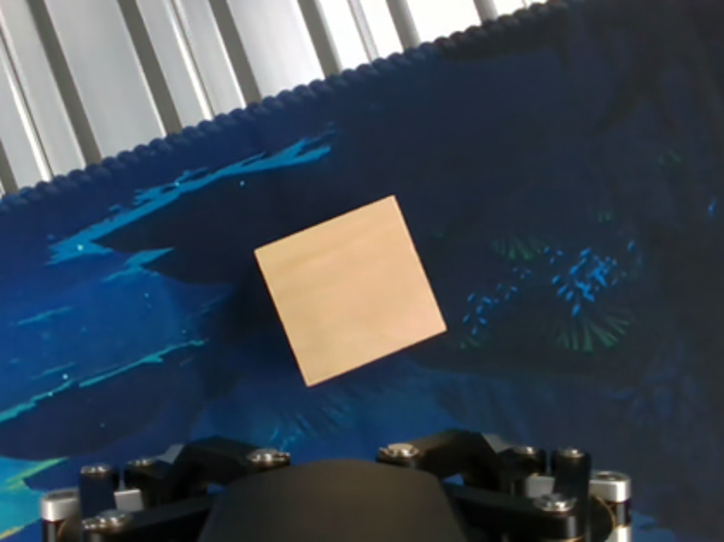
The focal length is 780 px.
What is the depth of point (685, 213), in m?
0.381
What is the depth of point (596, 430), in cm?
37.6
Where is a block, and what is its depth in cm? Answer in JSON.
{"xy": [344, 277], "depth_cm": 31.2}
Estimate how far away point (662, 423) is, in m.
0.377
